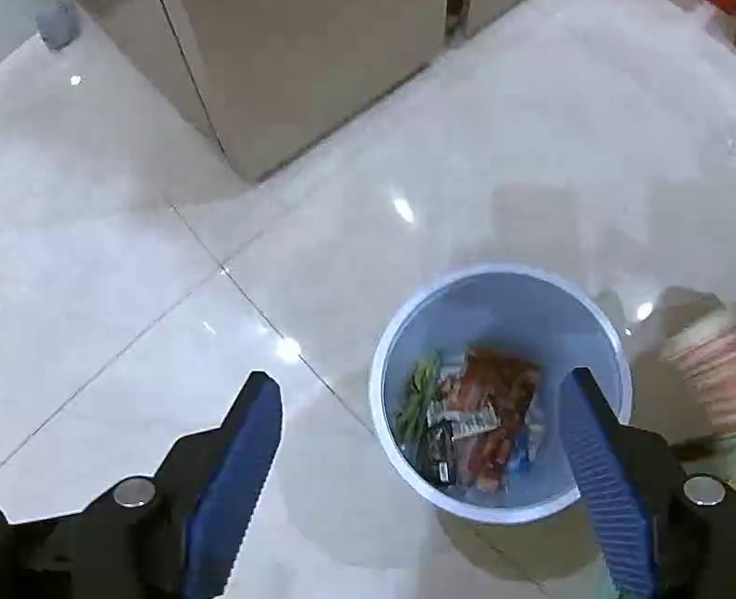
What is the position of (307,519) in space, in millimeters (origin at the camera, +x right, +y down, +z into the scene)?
(-84, 291, 718)

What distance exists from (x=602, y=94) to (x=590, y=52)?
0.106m

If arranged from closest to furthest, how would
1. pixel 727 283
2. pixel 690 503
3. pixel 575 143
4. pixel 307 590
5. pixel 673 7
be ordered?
pixel 690 503 → pixel 307 590 → pixel 727 283 → pixel 575 143 → pixel 673 7

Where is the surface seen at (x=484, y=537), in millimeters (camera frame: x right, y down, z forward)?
(146, 316, 696)

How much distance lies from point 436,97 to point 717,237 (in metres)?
0.534

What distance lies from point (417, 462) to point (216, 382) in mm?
303

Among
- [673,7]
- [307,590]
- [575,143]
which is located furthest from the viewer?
[673,7]

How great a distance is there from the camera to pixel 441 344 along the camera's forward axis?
26.55 inches

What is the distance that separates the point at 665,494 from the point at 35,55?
1367mm

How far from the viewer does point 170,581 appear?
0.221 feet

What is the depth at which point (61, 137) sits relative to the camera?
3.101ft

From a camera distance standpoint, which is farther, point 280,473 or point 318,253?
point 318,253

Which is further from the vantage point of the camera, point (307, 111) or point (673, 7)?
point (673, 7)

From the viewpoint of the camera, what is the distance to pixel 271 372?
0.787 meters

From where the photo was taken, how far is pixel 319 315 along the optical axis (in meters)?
0.810

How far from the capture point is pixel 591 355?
1.792 ft

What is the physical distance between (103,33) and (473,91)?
0.785 meters

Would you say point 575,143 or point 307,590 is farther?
point 575,143

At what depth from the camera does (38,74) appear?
101.3 cm

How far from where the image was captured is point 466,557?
0.689 metres

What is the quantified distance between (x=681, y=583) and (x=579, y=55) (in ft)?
3.518

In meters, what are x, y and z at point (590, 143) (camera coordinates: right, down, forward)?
(0.373, -0.258, 0.884)

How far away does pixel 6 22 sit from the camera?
0.966m
